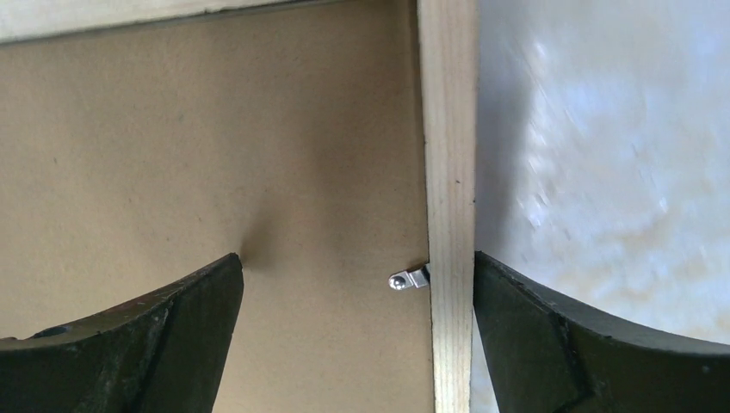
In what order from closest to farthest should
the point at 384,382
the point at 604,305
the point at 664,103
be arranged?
the point at 664,103, the point at 604,305, the point at 384,382

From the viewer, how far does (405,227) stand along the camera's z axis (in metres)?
0.14

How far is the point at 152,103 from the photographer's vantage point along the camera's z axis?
0.14 metres

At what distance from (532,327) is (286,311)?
0.352 feet

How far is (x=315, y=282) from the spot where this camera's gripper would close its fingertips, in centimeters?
2.2

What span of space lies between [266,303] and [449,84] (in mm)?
119

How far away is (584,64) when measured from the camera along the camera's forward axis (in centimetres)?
11.5

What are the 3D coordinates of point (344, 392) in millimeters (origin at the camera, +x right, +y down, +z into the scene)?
(-10, 91, 184)

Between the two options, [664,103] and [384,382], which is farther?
[384,382]

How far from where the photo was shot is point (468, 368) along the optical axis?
0.491 feet

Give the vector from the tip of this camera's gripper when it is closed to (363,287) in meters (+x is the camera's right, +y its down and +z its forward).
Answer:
(0.003, 0.013, 0.008)

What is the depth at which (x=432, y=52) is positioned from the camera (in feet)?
0.34

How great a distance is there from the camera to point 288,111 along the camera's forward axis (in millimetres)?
131

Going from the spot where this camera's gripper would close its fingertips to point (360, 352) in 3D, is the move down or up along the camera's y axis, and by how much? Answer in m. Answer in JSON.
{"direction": "down", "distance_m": 0.046}

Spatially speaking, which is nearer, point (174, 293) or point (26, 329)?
point (174, 293)

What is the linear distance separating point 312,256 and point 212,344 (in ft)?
0.17

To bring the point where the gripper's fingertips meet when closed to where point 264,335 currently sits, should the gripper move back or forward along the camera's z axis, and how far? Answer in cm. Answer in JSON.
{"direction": "forward", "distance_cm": 2.5}

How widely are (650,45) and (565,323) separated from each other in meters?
0.09

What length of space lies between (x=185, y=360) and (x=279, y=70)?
0.305 feet

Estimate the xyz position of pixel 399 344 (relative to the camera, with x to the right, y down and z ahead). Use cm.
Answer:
(1.5, 6.1, 16.7)

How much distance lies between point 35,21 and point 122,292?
113mm

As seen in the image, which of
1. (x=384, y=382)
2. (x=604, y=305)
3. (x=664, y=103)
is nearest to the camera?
(x=664, y=103)

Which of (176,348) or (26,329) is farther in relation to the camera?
(26,329)

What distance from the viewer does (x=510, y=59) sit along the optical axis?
117 mm

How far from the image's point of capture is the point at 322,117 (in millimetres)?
130

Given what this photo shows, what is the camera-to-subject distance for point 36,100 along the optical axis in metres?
0.14

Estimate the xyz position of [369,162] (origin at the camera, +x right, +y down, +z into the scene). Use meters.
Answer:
(0.002, -0.017, 0.135)
